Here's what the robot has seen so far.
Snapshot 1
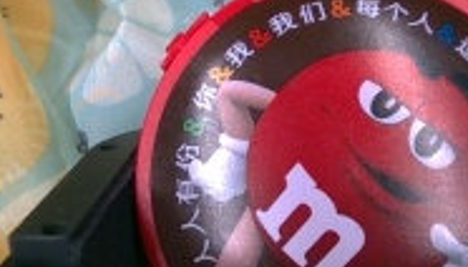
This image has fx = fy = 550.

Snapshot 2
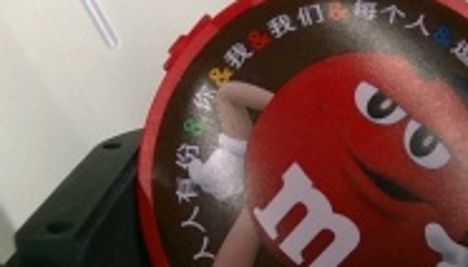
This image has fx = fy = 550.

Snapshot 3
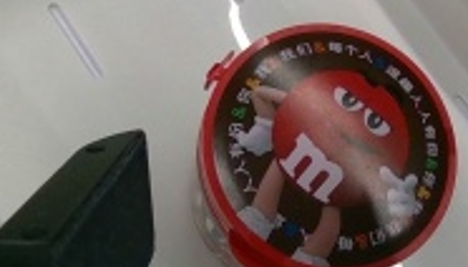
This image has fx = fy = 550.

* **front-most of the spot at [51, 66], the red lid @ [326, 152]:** The red lid @ [326, 152]
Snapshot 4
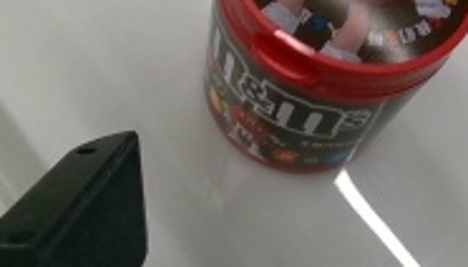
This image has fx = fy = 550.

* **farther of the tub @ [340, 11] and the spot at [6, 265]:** The tub @ [340, 11]
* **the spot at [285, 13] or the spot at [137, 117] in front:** The spot at [285, 13]
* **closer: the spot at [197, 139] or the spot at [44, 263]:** The spot at [44, 263]
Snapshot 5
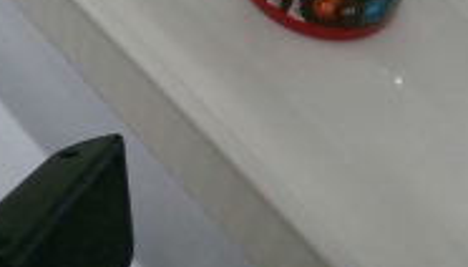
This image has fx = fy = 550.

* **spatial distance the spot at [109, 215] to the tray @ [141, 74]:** 53 mm
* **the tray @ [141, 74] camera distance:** 132 mm
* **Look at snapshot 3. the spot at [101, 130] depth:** 204 mm
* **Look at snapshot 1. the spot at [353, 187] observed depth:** 78 mm
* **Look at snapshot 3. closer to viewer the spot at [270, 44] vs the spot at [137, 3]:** The spot at [270, 44]
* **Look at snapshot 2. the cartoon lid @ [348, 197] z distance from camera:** 80 mm
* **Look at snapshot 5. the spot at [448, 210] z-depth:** 170 mm
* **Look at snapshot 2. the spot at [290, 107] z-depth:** 81 mm
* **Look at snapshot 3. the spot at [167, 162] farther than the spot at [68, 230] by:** 134 mm
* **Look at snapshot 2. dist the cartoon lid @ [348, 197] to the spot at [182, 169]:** 25 mm
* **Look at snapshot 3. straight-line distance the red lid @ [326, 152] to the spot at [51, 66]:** 123 mm
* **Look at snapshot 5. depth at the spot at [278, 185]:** 120 mm
